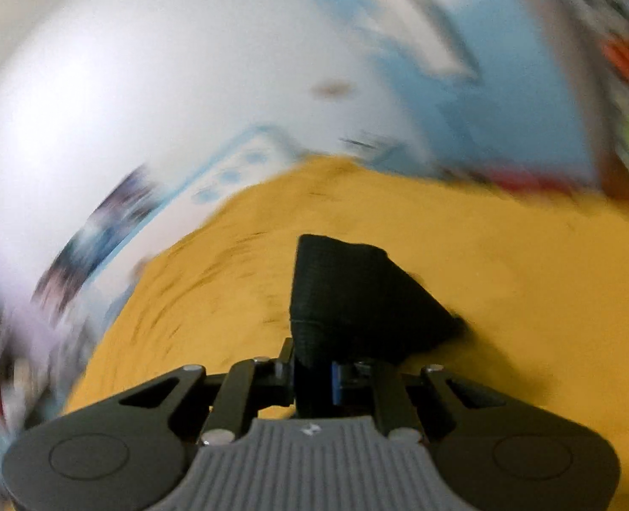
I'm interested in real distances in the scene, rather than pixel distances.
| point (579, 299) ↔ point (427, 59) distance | 1.5 metres. |
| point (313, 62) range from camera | 1.5 metres. |
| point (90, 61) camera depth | 1.3 metres. |
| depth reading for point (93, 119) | 1.4 metres. |
